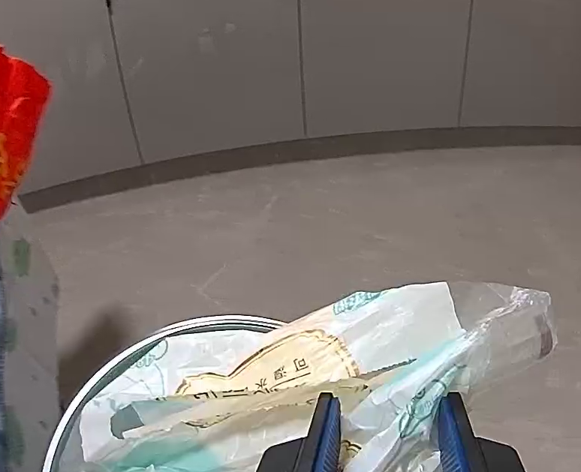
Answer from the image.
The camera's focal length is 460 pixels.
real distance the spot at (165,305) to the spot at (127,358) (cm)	66.0
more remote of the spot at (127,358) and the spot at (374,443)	spot at (127,358)
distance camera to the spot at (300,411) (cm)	12.3
